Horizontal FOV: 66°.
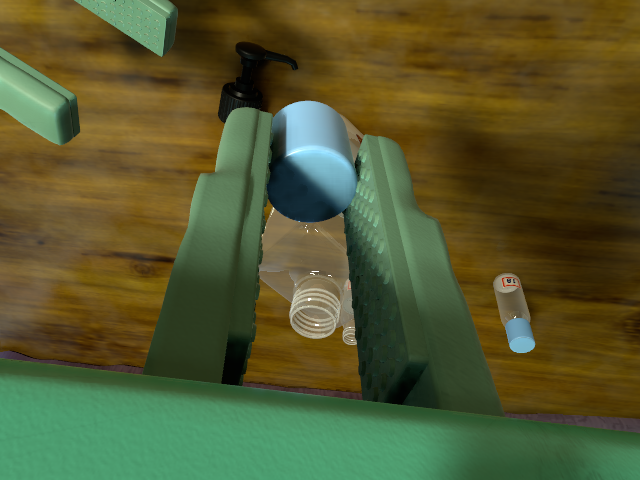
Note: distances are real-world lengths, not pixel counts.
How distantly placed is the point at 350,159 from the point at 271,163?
1.9 cm

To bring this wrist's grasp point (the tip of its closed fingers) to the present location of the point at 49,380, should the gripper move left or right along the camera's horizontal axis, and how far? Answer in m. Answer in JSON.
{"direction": "left", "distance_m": 0.021}

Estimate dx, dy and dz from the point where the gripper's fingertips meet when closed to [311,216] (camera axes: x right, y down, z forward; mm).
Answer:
(1, 25, -16)

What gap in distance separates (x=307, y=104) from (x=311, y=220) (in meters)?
0.031

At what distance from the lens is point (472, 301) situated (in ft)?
1.831

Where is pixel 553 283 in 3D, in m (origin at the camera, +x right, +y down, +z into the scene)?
(0.249, 0.046, 0.528)

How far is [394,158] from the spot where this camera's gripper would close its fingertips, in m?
0.034

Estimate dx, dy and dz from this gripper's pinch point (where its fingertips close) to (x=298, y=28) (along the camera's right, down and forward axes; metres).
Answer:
(-0.014, -0.141, 0.260)

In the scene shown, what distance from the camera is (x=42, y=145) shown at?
19.80 inches

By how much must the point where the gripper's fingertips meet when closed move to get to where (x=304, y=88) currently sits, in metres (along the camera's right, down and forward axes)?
(-0.010, -0.102, 0.290)

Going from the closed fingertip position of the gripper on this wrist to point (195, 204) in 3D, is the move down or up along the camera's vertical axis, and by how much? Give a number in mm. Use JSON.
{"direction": "down", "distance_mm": 25}

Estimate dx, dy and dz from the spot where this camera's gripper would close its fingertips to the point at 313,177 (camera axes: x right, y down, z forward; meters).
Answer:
(0.002, 0.016, -0.024)

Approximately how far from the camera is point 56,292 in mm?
637

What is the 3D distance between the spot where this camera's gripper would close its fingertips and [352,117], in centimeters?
31.2

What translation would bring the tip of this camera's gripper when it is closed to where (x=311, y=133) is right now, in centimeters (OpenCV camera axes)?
(0.1, 0.5, -2.4)

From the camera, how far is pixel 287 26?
0.403m

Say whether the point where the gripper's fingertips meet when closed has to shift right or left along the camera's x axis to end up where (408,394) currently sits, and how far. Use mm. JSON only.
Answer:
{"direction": "right", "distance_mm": 17}

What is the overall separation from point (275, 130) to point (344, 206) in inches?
1.04

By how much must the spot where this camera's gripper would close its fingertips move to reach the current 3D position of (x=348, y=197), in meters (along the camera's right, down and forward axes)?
(0.010, 0.020, -0.019)

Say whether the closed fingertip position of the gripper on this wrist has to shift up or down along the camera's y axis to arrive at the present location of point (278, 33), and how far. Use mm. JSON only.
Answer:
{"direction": "up", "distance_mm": 139}
